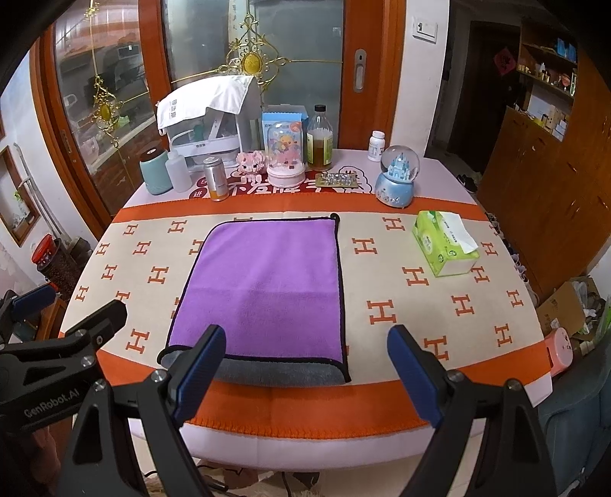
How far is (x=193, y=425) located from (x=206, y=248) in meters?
0.343

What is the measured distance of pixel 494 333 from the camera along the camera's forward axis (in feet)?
1.083

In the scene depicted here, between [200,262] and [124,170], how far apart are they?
0.985m

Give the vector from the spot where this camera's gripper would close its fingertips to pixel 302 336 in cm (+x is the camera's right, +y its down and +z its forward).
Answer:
(-0.7, 7.6, 21.8)

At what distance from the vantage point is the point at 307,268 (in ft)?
1.401

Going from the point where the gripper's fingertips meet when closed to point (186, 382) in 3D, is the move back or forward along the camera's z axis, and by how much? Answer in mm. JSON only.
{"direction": "back", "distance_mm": 55}

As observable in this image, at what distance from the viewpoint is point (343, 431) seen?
25.7 centimetres

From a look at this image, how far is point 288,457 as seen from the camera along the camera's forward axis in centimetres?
23.5

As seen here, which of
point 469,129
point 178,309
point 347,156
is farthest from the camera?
point 469,129

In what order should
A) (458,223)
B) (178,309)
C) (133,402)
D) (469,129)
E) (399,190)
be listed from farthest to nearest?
(469,129)
(399,190)
(458,223)
(178,309)
(133,402)

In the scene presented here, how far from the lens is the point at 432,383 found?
72 millimetres

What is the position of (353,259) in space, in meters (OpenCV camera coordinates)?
(0.091, -0.006, 0.447)

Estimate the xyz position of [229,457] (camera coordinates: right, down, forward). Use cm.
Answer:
(-10.7, 27.1, 22.7)

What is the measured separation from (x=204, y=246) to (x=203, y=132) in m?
0.396

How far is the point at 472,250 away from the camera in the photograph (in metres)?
0.374

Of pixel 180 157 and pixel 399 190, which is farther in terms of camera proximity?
pixel 180 157

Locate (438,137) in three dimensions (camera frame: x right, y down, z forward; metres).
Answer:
(1.990, -1.882, 2.748)

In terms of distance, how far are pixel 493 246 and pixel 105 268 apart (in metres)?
1.010

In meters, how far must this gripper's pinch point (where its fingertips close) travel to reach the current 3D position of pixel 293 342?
0.229

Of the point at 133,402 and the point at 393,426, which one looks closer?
the point at 133,402

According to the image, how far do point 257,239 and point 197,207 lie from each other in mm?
230

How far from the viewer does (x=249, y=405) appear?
0.924 feet

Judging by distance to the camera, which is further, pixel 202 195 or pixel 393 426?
pixel 202 195

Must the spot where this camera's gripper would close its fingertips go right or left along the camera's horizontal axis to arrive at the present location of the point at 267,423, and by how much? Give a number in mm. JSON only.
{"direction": "left", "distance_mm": 55}

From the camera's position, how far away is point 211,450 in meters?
0.231

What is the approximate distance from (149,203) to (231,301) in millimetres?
486

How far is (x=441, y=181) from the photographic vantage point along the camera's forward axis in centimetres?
65.8
